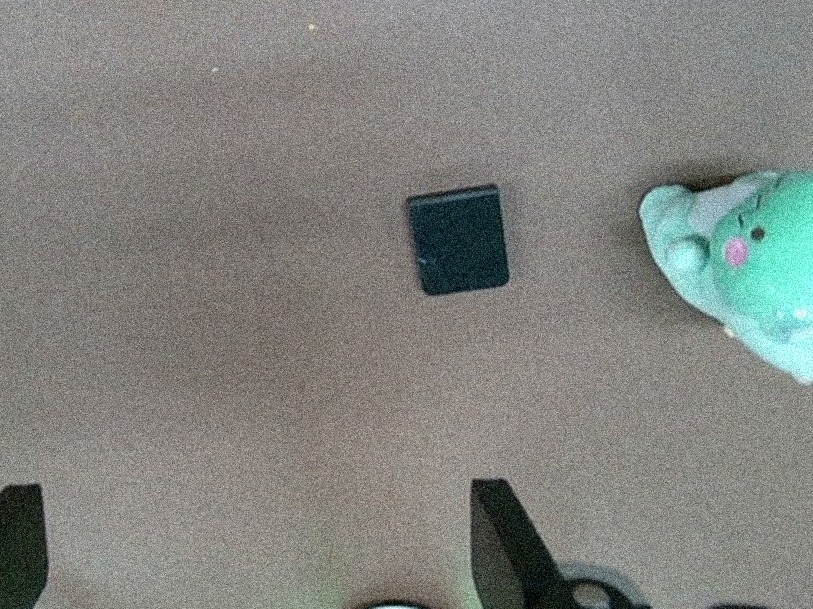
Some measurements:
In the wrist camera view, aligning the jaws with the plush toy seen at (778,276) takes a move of 11.0 inches right and 0.3 inches up.
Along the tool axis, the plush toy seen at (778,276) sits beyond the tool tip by 9.5 inches.
